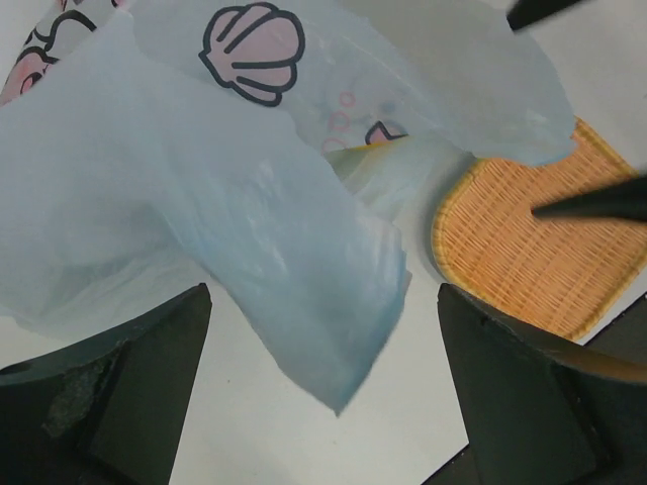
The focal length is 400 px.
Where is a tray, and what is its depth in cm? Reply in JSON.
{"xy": [516, 253], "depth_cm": 38.9}
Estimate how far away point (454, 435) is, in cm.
40.2
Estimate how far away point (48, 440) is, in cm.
6.4
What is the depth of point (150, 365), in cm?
9.9
